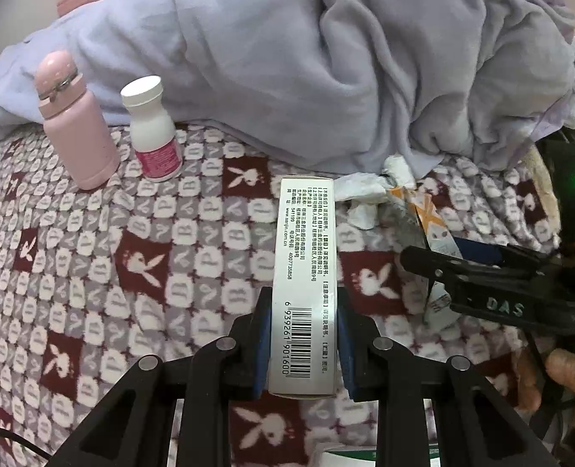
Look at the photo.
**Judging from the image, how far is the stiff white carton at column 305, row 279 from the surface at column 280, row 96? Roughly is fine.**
16cm

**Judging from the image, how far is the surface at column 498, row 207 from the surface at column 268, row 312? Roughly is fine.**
30cm

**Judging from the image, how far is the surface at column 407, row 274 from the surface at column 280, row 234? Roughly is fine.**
14cm

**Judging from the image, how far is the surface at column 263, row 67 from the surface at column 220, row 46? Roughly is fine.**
5cm

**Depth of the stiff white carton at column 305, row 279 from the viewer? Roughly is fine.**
11cm

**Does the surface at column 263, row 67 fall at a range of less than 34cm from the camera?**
yes

